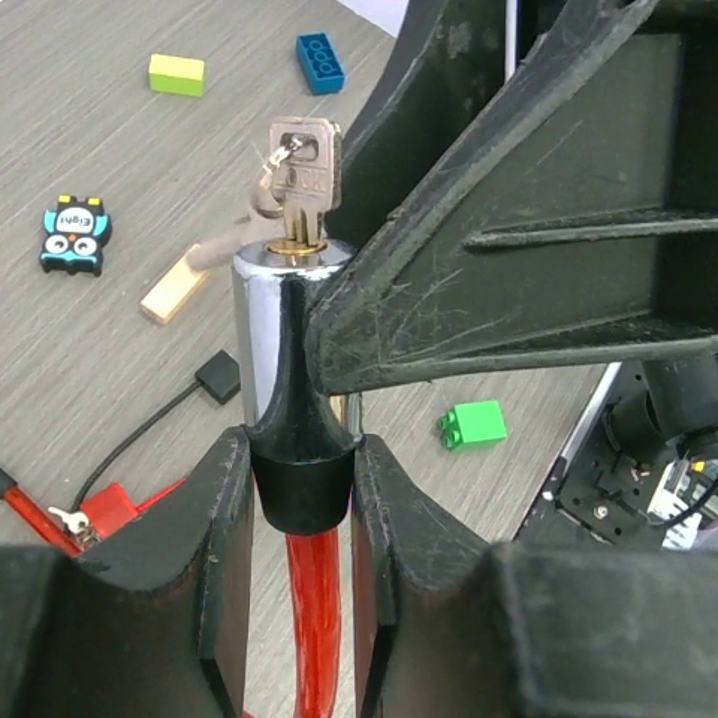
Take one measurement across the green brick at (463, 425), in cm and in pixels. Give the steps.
True size ~ 4.9 cm
Edges: (442, 429), (503, 420)
Size in pixels = sqrt((503 - 442)**2 + (429 - 420)**2) = 62 px
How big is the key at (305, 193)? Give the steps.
True size ~ 2.2 cm
Edges: (305, 118), (305, 246)
Size in pixels = 246 - 118 = 128 px
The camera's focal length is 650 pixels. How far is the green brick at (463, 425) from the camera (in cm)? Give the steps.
Distance = focal length * true size / size in pixels = 650 * 4.9 / 62 = 51.4 cm
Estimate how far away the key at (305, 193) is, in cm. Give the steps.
Distance = focal length * true size / size in pixels = 650 * 2.2 / 128 = 11.2 cm
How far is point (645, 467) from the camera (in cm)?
54.4
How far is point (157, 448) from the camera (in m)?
0.502
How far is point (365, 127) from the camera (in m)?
0.151
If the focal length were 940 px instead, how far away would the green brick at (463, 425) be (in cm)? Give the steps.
Distance = focal length * true size / size in pixels = 940 * 4.9 / 62 = 74.3 cm
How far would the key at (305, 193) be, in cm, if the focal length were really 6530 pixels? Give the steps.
Distance = focal length * true size / size in pixels = 6530 * 2.2 / 128 = 112.2 cm
